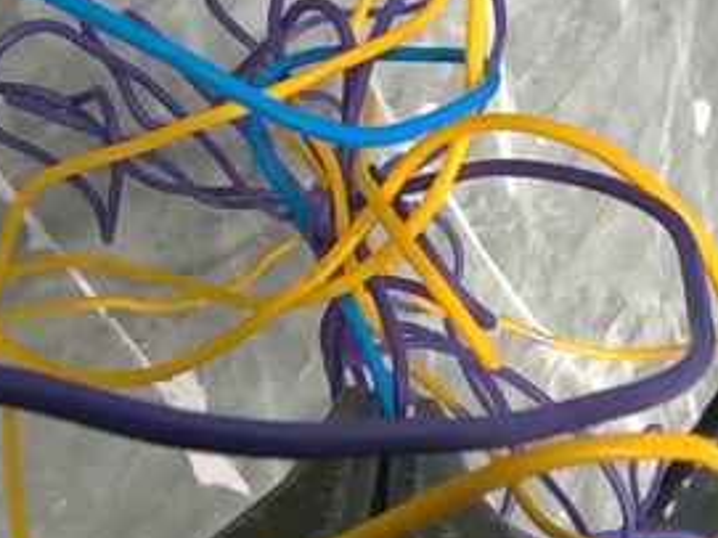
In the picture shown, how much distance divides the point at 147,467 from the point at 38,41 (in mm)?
80

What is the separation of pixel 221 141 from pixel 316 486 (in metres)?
0.123

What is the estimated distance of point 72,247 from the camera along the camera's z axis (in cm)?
20.5

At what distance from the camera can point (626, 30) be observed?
0.298m

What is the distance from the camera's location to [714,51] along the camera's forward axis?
1.065 feet

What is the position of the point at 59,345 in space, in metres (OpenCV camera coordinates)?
(-0.052, 0.014, 0.205)

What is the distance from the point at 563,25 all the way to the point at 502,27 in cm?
2.6

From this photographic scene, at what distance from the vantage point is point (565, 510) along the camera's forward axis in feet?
0.957

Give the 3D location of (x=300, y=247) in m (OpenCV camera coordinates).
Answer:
(-0.011, -0.004, 0.236)

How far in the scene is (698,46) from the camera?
31.9 cm

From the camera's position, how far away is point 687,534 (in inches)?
13.01

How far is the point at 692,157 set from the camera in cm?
32.0

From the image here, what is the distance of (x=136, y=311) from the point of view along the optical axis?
0.214 meters

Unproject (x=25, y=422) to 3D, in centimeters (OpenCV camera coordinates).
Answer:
(-5.7, 2.7, 20.2)

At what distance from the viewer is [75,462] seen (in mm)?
209
